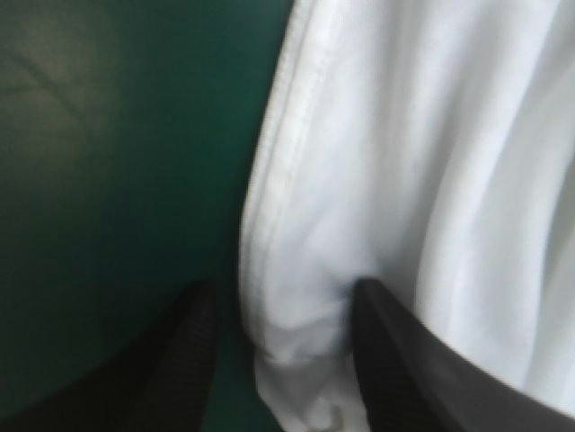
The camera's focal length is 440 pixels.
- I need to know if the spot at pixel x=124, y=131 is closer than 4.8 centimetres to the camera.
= No
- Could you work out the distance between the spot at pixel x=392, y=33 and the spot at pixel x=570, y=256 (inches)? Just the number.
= 3.2
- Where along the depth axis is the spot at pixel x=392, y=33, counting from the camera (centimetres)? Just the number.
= 10.2
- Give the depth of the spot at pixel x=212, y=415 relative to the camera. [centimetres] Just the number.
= 13.6
